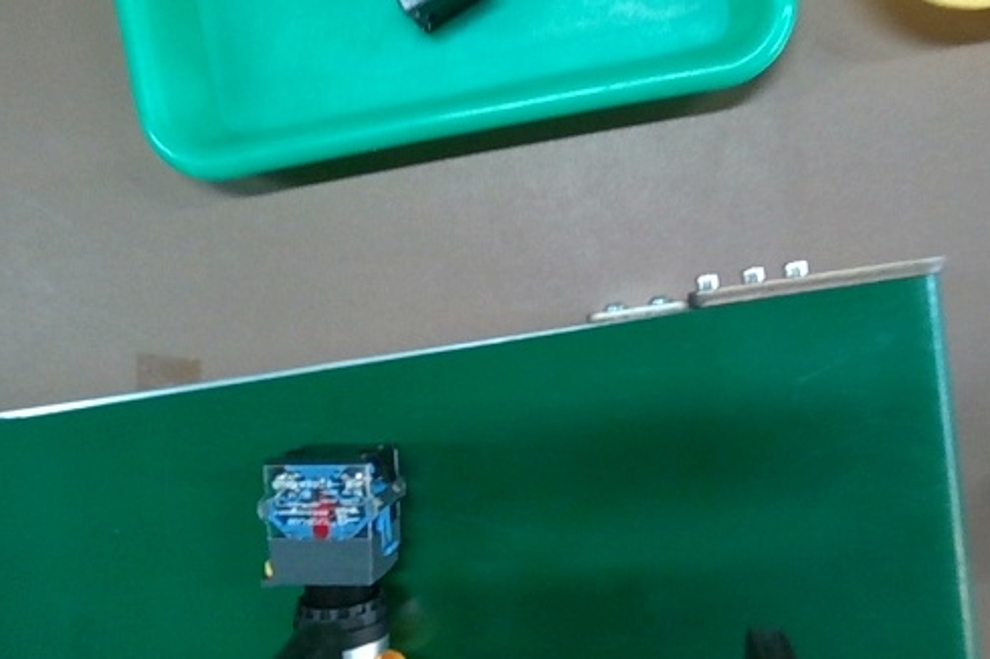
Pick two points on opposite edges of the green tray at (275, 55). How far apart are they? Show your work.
Actual span ≈ 25.3 cm
Opposite edges: (122, 31), (790, 31)
Span in the image = 790 - 122 = 668 px
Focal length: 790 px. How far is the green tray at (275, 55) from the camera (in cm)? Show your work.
Distance = focal length × actual span / span in the image = 790 × 25.3 / 668 = 29.9 cm
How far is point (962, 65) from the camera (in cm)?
29.9
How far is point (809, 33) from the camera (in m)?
0.303
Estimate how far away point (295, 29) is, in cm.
31.6
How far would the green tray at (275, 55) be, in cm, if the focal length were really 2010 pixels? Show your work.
Distance = focal length × actual span / span in the image = 2010 × 25.3 / 668 = 76.1 cm
